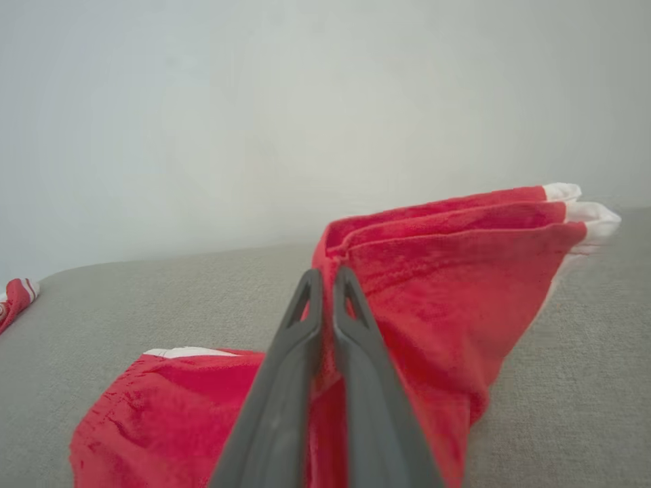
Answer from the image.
Estimate depth: pixel x=106, y=342.
Answer: Maybe 34 cm.
From this vantage point, how far off is pixel x=249, y=139?
Answer: I'd say 51 cm.
Give the depth of pixel x=125, y=210 relative to the camera.
Answer: It's roughly 68 cm from the lens.
From where this photo was taken, how far away is pixel x=64, y=375?
Answer: Around 31 cm.
Pick the nearer of pixel x=65, y=402 and pixel x=134, y=153.
Answer: Pixel x=65, y=402 sits closer.
Checking: how far is pixel x=55, y=89 from my camera right now?
Answer: Close to 57 cm.
How far is it from pixel x=55, y=89 over to pixel x=134, y=153?
Answer: The distance is about 16 cm.
